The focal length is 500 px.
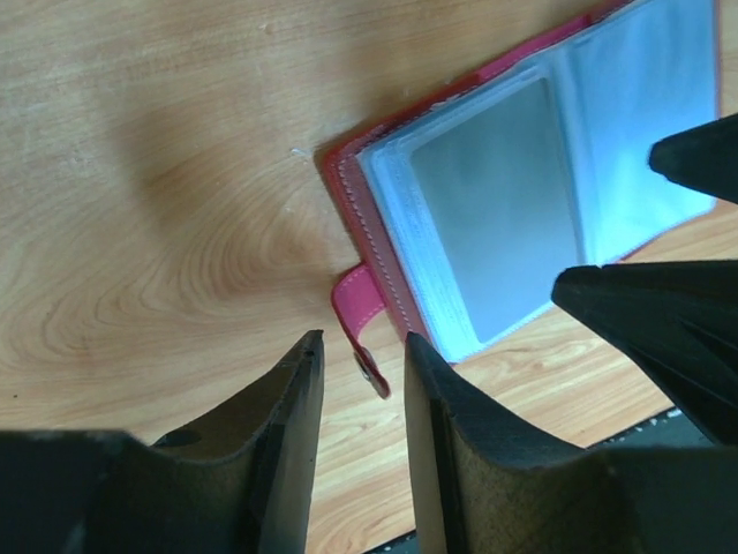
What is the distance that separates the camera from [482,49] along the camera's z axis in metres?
0.161

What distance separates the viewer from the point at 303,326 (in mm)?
179

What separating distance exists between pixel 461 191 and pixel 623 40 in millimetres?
75

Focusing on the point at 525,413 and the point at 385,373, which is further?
the point at 525,413

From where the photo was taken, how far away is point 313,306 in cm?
17.7

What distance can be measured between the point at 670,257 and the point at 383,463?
166 mm

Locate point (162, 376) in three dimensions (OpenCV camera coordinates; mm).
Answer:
(-70, 34, 167)

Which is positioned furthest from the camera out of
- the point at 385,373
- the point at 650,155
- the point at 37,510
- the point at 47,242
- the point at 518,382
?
the point at 518,382

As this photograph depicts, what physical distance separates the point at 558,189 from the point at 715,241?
12.0 cm

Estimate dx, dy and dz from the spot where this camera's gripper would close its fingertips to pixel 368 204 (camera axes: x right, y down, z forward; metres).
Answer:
(0.002, -0.042, 0.011)

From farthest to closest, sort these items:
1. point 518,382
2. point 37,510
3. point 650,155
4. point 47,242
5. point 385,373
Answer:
point 518,382 → point 385,373 → point 650,155 → point 47,242 → point 37,510

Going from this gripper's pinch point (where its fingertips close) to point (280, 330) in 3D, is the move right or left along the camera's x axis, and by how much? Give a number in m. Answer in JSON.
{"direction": "left", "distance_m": 0.029}

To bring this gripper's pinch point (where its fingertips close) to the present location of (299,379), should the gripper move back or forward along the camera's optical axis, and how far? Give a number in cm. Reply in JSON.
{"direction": "back", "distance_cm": 4.7}

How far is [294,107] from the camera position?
14.7 centimetres

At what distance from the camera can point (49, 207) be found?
0.442 feet

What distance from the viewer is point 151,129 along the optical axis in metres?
0.136

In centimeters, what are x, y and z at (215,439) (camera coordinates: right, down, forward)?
(-2.2, 2.3, 7.1)

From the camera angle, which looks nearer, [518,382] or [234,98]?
[234,98]

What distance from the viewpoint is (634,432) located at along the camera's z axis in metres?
0.288

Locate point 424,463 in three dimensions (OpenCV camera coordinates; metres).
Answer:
(0.010, 0.034, 0.090)

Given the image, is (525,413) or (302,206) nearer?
(302,206)

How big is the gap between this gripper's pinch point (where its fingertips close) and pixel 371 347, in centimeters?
4.6

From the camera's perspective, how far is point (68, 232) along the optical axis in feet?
0.456

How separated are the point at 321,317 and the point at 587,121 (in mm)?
118

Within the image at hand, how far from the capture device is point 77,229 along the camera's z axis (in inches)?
5.49

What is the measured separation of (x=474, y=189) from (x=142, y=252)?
0.107m

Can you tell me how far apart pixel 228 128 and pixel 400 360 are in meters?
0.110
